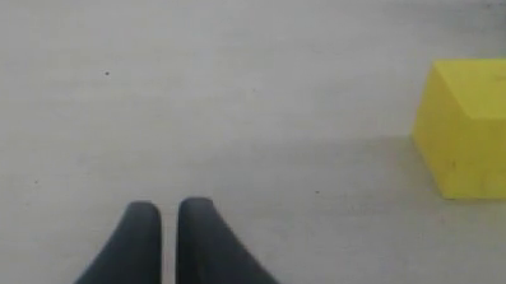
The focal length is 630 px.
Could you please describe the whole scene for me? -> A bright yellow block sits at the right edge of a pale, mostly bare surface marked with a few small dark specks. Two dark gripper fingers reach in from the bottom of the view. There is also a greyish patch in the top right corner, though it is not clear what it is.
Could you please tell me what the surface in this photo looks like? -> It is a flat, pale greyish surface with a few small dark specks.
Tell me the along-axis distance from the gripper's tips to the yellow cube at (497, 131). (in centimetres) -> 21.6 centimeters
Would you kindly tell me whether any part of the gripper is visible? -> Yes, the gripper's fingers are visible.
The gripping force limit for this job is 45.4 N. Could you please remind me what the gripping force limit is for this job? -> The gripping force limit for this job is 45.4 N.
